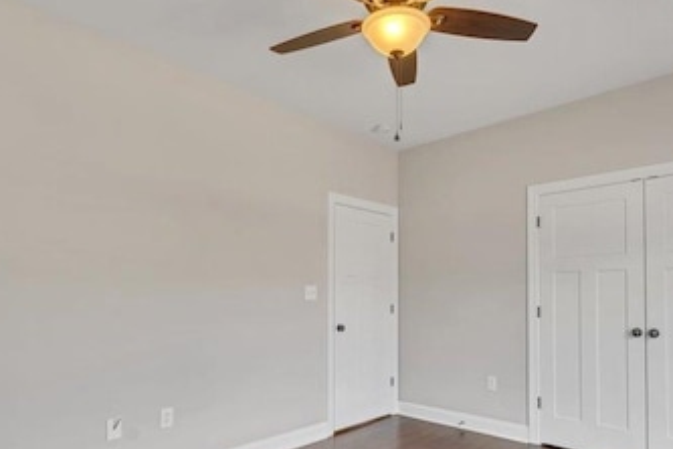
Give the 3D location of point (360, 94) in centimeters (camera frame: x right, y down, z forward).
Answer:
(20, -90, 357)

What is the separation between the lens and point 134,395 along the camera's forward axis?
9.20 feet

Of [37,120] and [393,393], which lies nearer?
[37,120]

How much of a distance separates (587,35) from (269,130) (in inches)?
86.1

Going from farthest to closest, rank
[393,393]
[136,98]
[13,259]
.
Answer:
[393,393]
[136,98]
[13,259]

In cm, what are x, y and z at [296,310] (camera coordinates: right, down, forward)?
(-30, 70, 372)

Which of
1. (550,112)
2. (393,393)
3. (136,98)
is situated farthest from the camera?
(393,393)

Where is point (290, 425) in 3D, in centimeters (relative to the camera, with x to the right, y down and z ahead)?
(-34, 156, 353)

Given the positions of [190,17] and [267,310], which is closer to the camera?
[190,17]

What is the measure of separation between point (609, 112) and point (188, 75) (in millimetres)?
2869

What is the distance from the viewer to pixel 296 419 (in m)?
3.58

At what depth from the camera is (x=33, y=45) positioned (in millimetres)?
2745

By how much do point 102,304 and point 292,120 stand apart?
196 cm

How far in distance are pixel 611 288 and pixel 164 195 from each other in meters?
3.04

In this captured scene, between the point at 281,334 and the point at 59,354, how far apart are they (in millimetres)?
1460

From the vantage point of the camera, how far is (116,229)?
9.46 feet

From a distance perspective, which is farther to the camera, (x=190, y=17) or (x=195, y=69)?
(x=195, y=69)

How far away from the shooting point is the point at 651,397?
112 inches

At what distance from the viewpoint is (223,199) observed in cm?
339

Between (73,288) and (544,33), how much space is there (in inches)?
115

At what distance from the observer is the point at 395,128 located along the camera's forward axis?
13.8 feet

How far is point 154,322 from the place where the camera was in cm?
295

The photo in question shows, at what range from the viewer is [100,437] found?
2651 millimetres
